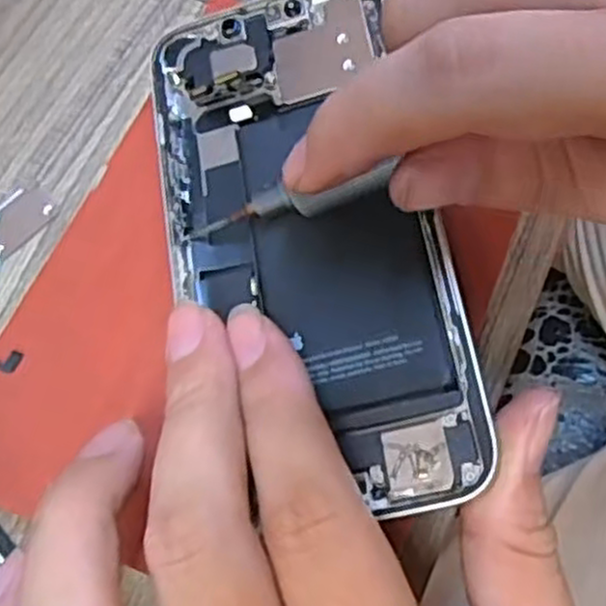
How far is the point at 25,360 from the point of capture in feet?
0.668

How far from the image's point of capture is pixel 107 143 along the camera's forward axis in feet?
0.878

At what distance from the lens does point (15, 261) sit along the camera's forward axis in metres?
0.254

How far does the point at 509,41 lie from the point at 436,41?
0.013 m

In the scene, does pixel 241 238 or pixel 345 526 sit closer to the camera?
pixel 345 526

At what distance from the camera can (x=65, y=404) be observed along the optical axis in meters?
0.199

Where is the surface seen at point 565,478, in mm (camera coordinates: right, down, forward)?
(156, 103, 454)

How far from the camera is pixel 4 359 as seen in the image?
0.204m

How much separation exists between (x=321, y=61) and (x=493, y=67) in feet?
0.280

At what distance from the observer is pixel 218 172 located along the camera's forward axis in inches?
8.46

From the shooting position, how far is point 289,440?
0.166 metres

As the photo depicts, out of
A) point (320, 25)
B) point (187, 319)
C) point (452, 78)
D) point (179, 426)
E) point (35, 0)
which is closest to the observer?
point (452, 78)

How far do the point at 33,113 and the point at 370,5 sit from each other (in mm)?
131

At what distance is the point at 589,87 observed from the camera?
0.132 m

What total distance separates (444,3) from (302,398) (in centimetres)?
9.0

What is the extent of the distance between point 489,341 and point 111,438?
0.126m

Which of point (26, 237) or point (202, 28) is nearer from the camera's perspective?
point (202, 28)

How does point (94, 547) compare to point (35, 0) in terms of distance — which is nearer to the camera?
point (94, 547)

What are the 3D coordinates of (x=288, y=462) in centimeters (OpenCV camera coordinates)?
(-0.3, 3.3, 16.3)

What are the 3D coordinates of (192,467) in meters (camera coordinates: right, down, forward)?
(-0.022, 0.033, 0.160)

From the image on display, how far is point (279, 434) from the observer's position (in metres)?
0.168

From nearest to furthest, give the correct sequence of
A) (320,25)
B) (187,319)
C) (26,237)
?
(187,319)
(320,25)
(26,237)

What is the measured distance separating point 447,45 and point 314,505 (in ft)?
0.302
